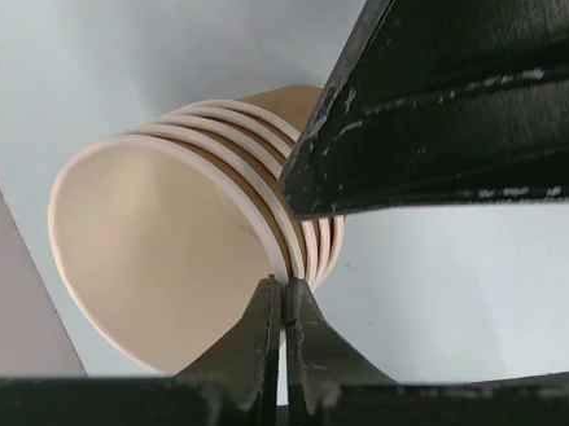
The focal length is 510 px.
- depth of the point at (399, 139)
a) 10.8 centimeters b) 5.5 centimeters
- a) 10.8 centimeters
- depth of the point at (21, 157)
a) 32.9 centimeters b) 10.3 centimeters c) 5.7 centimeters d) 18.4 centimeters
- a) 32.9 centimeters
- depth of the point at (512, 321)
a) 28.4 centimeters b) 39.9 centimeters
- a) 28.4 centimeters
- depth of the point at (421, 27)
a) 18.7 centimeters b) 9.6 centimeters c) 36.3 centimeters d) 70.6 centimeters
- b) 9.6 centimeters
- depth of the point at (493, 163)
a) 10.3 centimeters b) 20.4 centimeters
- a) 10.3 centimeters
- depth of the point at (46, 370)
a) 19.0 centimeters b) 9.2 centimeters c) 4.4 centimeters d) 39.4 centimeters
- d) 39.4 centimeters
